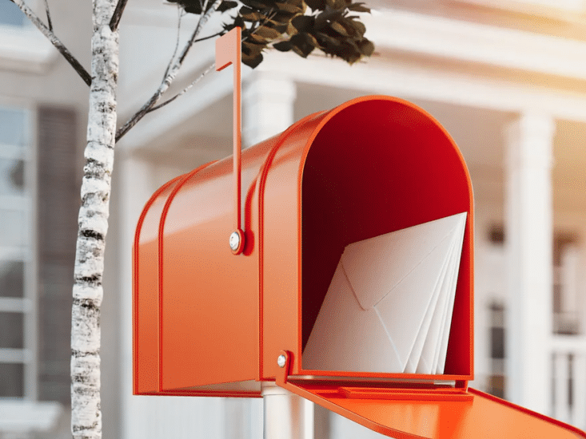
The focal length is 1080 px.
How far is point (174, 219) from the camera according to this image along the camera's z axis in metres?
2.15

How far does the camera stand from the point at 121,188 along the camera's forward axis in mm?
8539

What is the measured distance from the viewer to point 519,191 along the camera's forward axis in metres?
6.88

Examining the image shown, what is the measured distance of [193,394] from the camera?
222 cm

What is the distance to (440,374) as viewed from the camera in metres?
1.86

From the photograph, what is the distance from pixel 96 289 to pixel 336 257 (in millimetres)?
507

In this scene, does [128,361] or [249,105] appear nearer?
[249,105]

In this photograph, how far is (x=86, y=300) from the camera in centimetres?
223

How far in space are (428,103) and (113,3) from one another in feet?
15.4

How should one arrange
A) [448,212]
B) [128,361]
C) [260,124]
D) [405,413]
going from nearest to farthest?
[405,413], [448,212], [260,124], [128,361]

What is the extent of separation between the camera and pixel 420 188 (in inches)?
81.8

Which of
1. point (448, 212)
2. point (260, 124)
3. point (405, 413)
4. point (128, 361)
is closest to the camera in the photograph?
point (405, 413)

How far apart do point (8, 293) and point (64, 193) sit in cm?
88

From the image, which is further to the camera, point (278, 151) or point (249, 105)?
point (249, 105)

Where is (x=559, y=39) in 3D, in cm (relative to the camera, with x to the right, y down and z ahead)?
(176, -119, 719)

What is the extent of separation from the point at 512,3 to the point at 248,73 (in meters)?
2.00

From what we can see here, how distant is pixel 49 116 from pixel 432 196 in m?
6.75

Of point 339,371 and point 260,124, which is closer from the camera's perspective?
point 339,371

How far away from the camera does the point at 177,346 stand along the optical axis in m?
2.09

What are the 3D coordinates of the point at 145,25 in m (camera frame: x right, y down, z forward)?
(-1.10, -1.45, 8.16)

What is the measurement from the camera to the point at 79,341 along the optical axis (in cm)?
221

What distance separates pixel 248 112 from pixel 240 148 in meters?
4.52

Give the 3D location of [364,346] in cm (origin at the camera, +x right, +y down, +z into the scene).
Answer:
(13, 23, 197)
